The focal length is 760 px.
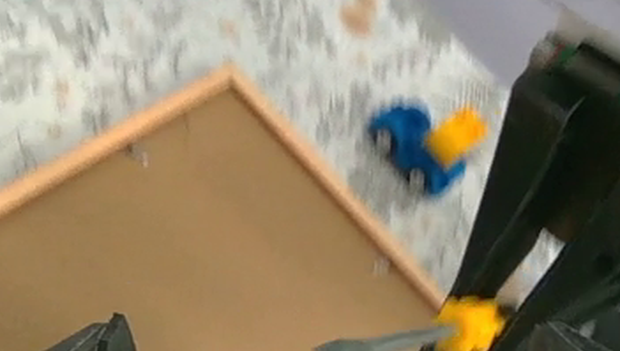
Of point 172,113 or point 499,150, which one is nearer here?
point 499,150

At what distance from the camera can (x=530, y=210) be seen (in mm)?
258

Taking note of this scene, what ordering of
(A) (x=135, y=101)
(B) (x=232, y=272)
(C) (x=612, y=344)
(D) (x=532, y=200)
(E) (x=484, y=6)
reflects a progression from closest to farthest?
(D) (x=532, y=200) → (B) (x=232, y=272) → (A) (x=135, y=101) → (C) (x=612, y=344) → (E) (x=484, y=6)

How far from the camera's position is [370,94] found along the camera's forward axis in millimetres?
745

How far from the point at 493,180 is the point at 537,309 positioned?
0.155ft

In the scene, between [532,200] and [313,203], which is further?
[313,203]

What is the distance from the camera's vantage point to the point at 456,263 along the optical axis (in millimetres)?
679

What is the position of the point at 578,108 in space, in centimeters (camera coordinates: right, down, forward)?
(8.3, -2.1, 23.4)

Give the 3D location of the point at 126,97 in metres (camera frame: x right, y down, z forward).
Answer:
(-0.141, -0.059, 0.597)

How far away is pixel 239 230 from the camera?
571 mm

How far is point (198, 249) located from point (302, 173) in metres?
0.128

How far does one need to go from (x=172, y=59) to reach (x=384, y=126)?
0.642ft

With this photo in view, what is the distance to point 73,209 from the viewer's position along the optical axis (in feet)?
1.694

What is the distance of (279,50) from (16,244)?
1.049 ft

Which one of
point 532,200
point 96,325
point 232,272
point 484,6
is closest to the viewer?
point 96,325

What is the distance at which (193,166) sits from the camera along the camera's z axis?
58.7 centimetres

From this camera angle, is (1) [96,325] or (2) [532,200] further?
(2) [532,200]

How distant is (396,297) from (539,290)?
1.179 feet

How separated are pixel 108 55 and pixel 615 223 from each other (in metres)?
0.467

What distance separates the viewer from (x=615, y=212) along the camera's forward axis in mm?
232

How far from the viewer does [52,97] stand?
1.848 ft

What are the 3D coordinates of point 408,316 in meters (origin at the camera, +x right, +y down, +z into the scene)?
(0.080, 0.115, 0.607)

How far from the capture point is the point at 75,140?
0.555m
